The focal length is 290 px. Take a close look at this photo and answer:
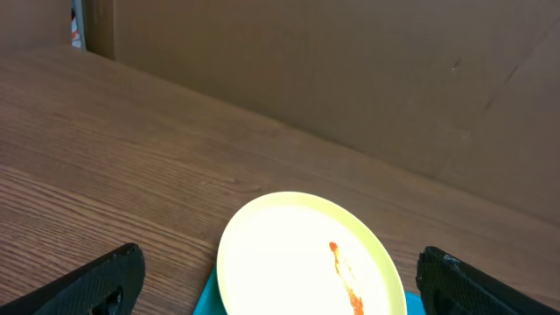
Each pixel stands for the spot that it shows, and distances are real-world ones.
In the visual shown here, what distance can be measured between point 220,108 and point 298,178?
0.793 ft

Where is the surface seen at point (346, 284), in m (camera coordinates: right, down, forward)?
(0.066, 0.130, 0.291)

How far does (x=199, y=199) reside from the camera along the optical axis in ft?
1.122

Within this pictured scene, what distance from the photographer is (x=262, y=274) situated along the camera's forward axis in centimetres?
27.4

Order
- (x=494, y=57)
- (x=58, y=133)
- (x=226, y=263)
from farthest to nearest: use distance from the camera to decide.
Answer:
(x=494, y=57), (x=58, y=133), (x=226, y=263)

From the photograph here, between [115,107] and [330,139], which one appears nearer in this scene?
[115,107]

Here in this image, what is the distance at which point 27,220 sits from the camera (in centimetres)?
25.5

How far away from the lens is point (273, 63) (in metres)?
0.557

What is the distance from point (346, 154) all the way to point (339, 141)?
0.054m

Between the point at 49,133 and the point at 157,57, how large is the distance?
0.313 m

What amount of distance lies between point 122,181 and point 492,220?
1.981 ft

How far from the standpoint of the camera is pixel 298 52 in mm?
536

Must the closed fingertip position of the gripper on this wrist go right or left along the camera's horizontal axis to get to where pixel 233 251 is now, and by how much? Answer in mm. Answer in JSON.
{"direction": "left", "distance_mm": 46}

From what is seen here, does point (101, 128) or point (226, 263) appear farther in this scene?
point (101, 128)

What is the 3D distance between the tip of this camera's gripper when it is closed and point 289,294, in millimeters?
194

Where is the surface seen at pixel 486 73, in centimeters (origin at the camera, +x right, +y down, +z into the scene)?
(36.0, -15.0, 49.3)

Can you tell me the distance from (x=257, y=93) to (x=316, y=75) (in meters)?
0.127

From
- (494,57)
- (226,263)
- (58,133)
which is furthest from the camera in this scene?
(494,57)

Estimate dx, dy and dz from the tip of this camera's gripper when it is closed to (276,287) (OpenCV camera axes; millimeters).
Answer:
(-3, 88, 172)

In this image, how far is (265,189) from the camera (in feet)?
1.300

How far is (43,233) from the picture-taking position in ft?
0.817

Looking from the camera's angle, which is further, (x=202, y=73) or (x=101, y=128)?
(x=202, y=73)

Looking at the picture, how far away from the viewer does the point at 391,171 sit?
0.564 m

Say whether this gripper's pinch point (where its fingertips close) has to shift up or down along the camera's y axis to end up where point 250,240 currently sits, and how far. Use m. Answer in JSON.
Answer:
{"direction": "down", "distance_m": 0.051}

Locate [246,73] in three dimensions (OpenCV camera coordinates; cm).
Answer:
(-7.2, -17.2, 57.9)

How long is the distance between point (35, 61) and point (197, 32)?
0.957ft

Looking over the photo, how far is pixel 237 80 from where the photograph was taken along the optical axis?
0.590 metres
